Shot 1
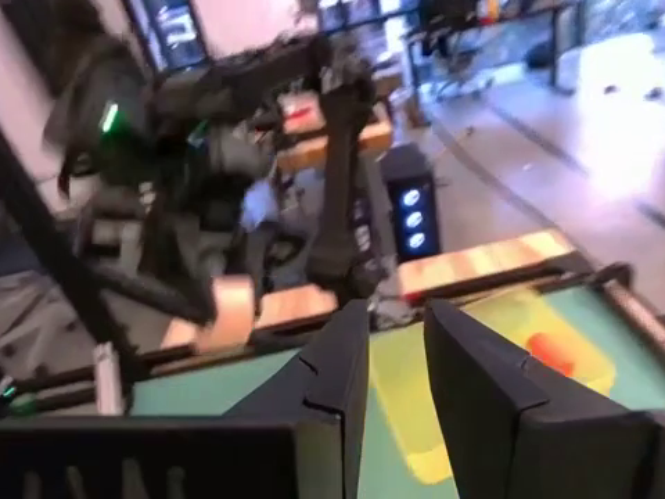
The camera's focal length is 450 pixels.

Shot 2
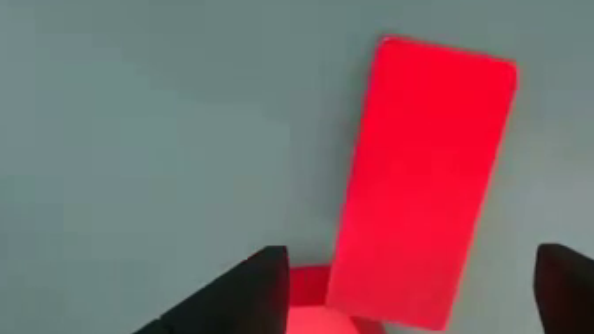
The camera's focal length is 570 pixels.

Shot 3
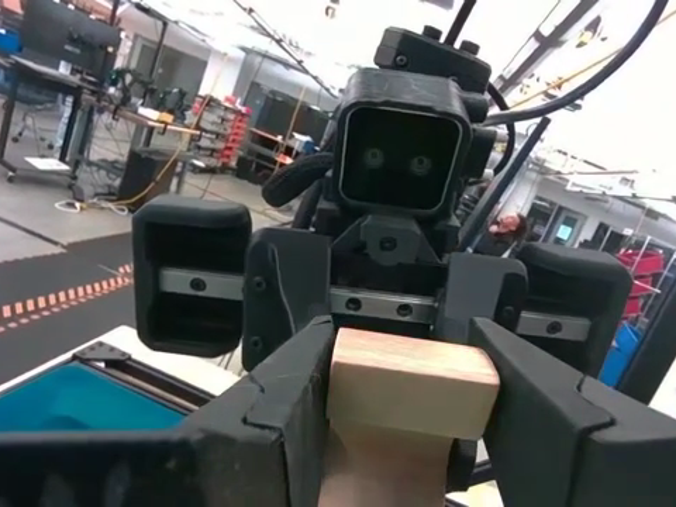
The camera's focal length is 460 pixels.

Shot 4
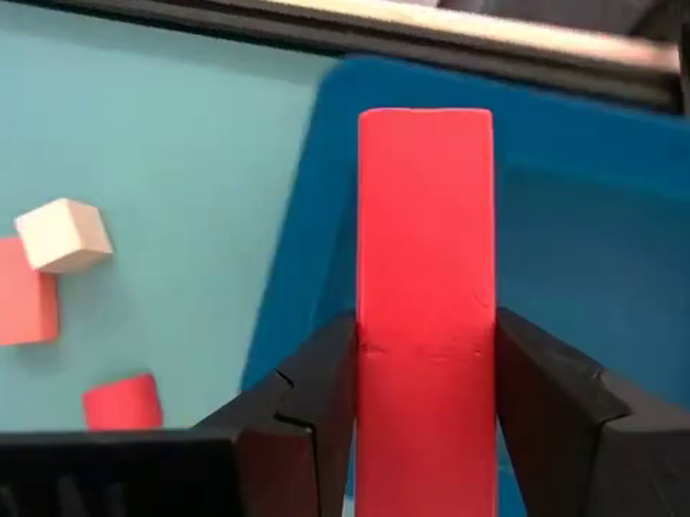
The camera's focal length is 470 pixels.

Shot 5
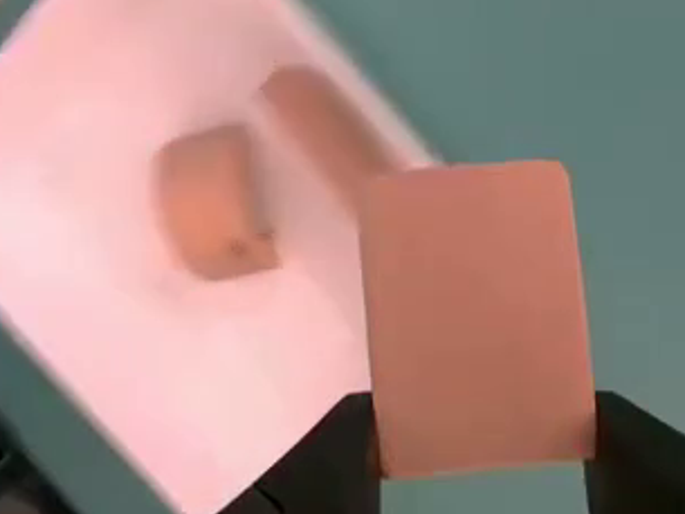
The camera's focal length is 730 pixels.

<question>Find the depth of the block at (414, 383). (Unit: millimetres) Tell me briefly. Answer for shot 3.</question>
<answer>Around 81mm.</answer>
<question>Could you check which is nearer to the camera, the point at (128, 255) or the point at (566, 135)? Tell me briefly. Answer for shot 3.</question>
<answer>The point at (128, 255) is closer to the camera.</answer>
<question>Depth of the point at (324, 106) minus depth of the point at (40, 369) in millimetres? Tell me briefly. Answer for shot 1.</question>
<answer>About -1813mm.</answer>
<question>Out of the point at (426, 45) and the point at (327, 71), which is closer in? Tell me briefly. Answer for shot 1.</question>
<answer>Closer: the point at (327, 71)</answer>
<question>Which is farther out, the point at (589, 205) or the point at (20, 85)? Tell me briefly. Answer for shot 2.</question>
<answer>The point at (20, 85) is the farther one.</answer>
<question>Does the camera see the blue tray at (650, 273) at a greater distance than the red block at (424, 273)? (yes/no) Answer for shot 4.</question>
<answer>Yes.</answer>
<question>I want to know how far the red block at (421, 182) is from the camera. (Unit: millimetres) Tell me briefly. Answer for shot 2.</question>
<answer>About 118mm.</answer>
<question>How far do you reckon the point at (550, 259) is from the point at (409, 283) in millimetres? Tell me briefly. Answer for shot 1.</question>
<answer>Roughly 246mm.</answer>
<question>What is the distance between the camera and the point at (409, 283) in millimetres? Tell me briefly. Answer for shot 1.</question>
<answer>804mm.</answer>
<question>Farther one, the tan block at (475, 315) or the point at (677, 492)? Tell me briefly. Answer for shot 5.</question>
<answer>The tan block at (475, 315) is deeper.</answer>
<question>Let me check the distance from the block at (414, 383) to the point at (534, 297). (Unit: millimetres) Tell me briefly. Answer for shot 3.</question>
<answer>I'd say 118mm.</answer>
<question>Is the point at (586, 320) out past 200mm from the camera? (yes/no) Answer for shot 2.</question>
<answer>No.</answer>
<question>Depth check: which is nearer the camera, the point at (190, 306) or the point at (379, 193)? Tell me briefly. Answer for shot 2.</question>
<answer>The point at (190, 306), I think.</answer>
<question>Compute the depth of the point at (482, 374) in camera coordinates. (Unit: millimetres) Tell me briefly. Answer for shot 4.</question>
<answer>Maybe 91mm.</answer>
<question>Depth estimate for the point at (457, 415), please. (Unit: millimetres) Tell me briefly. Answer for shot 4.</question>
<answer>Roughly 91mm.</answer>
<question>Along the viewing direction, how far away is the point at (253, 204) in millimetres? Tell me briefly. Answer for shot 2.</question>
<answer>It's 158mm away.</answer>
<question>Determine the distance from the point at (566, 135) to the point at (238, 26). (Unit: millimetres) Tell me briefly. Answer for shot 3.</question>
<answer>My estimate is 3700mm.</answer>
